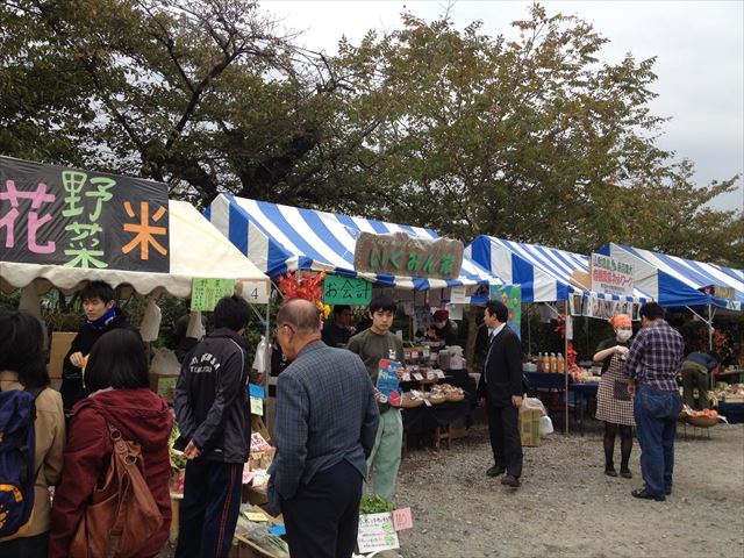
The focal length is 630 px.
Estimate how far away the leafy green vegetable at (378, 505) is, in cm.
426.6
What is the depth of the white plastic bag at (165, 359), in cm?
639.8
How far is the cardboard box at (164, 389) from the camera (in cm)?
612.1
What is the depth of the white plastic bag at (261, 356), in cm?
602.3
